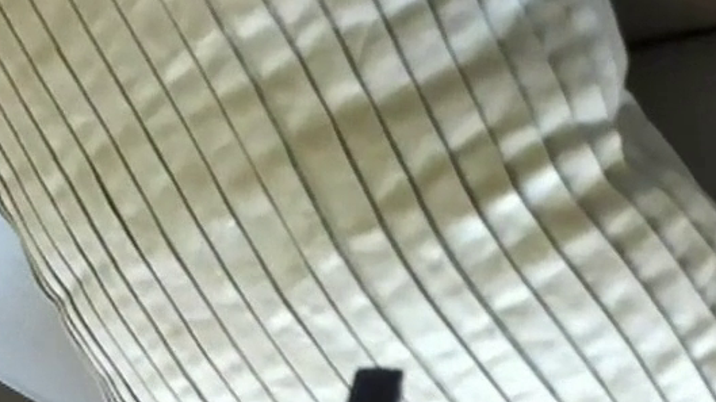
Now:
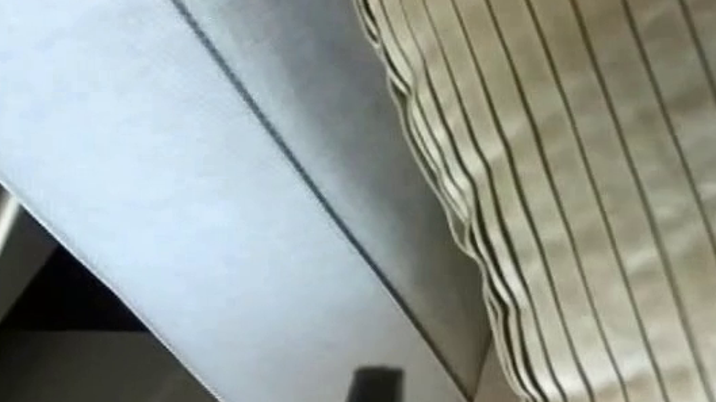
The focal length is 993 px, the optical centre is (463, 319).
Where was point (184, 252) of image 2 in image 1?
out of view
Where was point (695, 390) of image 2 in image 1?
[151, 279]
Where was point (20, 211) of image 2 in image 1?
out of view
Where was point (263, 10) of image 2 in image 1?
out of view
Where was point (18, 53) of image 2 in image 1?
out of view
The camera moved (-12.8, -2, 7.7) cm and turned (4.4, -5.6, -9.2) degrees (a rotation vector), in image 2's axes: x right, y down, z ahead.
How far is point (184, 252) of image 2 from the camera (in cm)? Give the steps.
Same point in image 1: out of view, so can't triangulate
Depth by eye ~ 52.1 cm
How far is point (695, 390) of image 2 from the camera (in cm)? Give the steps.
Same point in image 1: (151, 279)
Lens distortion: small
With the camera's turn undone = (151, 279) rotated by (-4.4, 5.6, 9.2) degrees = (259, 315)
Shift in x = 259 - 695 = -436 px
Pixels from centre = 259 - 463 = -204 px
Depth = (focal length * move right - pixels from centre * move ahead) / shift = (993 * (-12.8) - (-204) * 7.7) / (-436) = (-12710.4 - (-1570.8)) / (-436) = -11139.6 / (-436) = 25.5 cm
